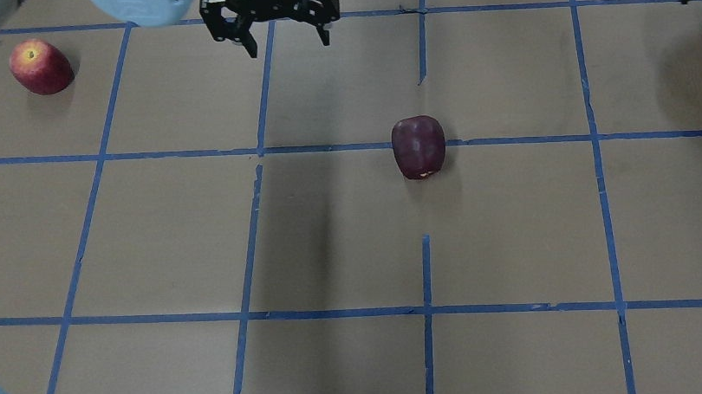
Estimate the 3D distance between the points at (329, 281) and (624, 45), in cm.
57.1
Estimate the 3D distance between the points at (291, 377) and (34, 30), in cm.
72.9
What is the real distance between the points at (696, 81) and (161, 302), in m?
0.82
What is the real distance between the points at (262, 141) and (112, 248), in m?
0.25
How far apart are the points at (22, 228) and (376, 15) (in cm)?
61.1
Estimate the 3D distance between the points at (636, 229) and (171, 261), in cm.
63.6
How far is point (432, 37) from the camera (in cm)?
96.4
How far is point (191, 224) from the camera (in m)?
0.86
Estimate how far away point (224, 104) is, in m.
0.94
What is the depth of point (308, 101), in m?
0.93
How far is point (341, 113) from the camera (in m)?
0.91
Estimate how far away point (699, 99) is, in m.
0.89
